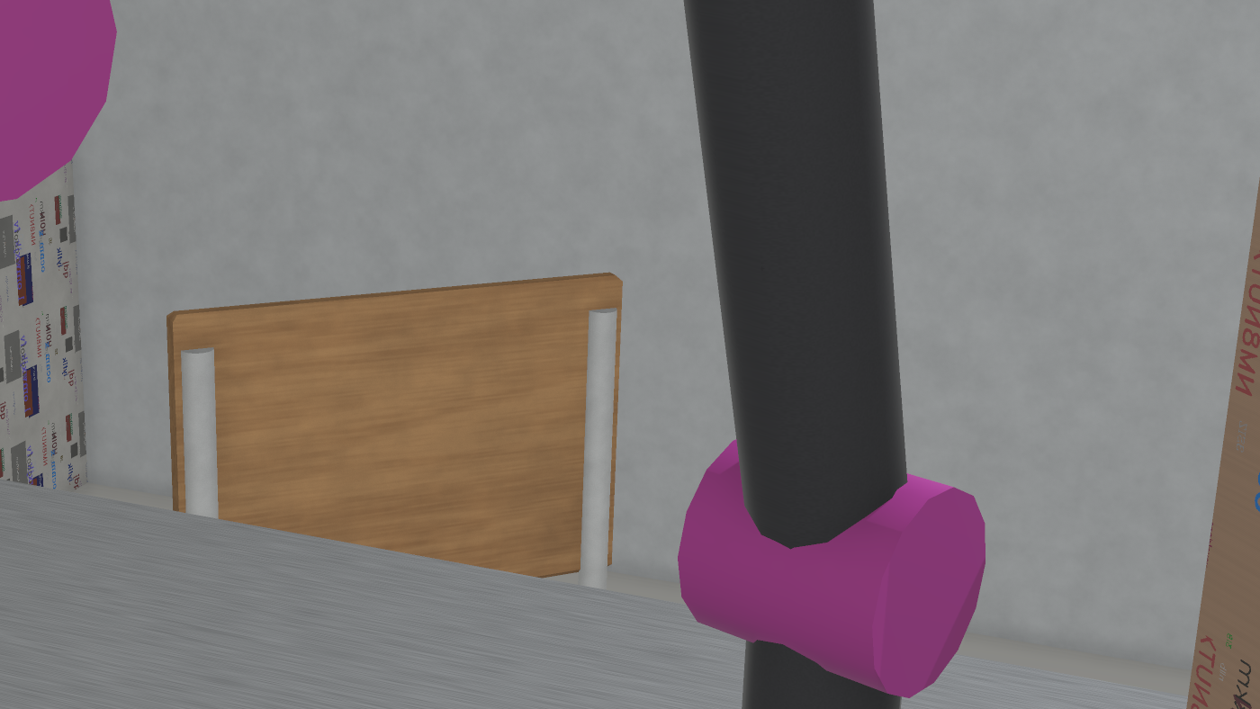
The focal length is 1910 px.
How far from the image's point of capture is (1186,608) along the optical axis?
293.3cm

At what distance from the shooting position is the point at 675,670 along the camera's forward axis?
0.806 m

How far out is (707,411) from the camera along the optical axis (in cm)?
309.8

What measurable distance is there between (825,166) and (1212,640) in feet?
0.848

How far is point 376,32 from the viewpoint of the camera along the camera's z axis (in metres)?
3.103

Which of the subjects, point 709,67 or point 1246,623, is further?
point 1246,623

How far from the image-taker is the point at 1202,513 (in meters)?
2.886

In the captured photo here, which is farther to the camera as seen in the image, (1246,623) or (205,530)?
(205,530)

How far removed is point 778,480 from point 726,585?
0.041m

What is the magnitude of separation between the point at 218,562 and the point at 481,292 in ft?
2.754

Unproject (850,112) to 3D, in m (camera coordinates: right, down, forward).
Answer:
(0.054, -0.059, 0.464)

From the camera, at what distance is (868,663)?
1.689 ft

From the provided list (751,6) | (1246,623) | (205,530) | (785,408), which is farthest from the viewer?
(205,530)

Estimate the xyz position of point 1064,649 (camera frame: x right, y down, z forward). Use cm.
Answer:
(68.5, 46.5, 301.2)

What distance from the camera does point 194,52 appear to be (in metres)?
3.218

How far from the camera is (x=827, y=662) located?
53.0cm

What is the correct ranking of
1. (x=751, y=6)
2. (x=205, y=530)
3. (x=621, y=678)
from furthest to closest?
(x=205, y=530) → (x=621, y=678) → (x=751, y=6)

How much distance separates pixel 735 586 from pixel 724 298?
0.286ft

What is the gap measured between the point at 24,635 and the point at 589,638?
24.1 cm

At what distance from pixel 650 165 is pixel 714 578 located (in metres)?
2.501

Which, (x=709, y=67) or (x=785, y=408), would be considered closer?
(x=709, y=67)

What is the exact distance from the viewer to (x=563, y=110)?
3037mm

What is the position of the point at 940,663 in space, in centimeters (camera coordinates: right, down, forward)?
(8.8, 8.8, 54.5)
